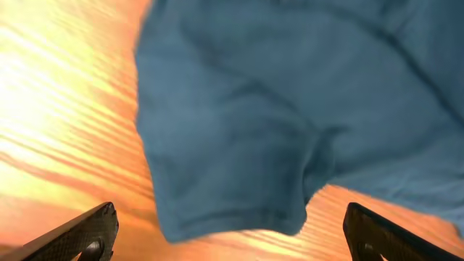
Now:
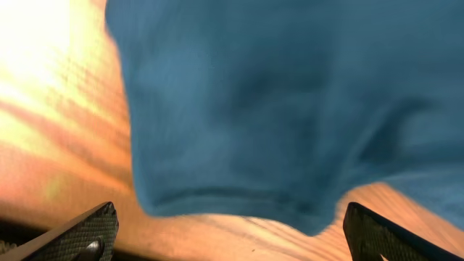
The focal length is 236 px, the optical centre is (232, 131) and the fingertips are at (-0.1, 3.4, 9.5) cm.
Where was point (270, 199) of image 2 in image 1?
[258, 214]
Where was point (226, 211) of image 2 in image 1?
[227, 229]
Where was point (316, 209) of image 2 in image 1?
[289, 214]
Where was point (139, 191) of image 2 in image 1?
[162, 226]
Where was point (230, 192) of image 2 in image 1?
[227, 214]
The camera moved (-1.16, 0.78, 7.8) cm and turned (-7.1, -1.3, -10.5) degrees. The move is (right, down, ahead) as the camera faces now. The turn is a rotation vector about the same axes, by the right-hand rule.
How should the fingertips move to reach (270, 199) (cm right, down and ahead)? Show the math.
Same point in image 1: (258, 214)
Lens distortion: small
With the camera's turn undone = (258, 214) rotated by (7.1, 1.3, 10.5) degrees = (250, 186)
Shift in x = 250 - 270 = -20 px
Pixels from centre = 250 - 232 = 18 px
Depth = (focal length × move right - pixels from centre × move ahead) / shift = (236 × (-1.16) - 18 × 7.8) / (-20) = (-273.76 - 140.4) / (-20) = -414.16 / (-20) = 20.7 cm
Right of the camera = (x - centre x) × depth / focal length = (270 - 232) × 20.7 / 236 = 3.3 cm
Down from the camera = (y - centre y) × depth / focal length = (199 - 131) × 20.7 / 236 = 6.0 cm
From the fingertips = (right, down, depth) - fingertips = (3.3, 6.0, 20.7) - (-0.1, 3.4, 9.5) = (3.4, 2.6, 11.2) cm
Between the fingers? no
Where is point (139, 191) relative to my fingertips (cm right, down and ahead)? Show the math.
Same point in image 1: (162, 226)
Lens distortion: small
With the camera's turn undone = (162, 226) rotated by (7.1, 1.3, 10.5) degrees = (157, 180)
Shift in x = 157 - 139 = 18 px
Pixels from centre = 157 - 232 = -75 px
Depth = (focal length × move right - pixels from centre × move ahead) / shift = (236 × (-1.16) - (-75) × 7.8) / 18 = (-273.76 - (-585)) / 18 = 311.24 / 18 = 17.3 cm
Right of the camera = (x - centre x) × depth / focal length = (139 - 232) × 17.3 / 236 = -6.8 cm
Down from the camera = (y - centre y) × depth / focal length = (191 - 131) × 17.3 / 236 = 4.4 cm
From the fingertips = (right, down, depth) - fingertips = (-6.8, 4.4, 17.3) - (-0.1, 3.4, 9.5) = (-6.7, 1.0, 7.8) cm
Between the fingers? no
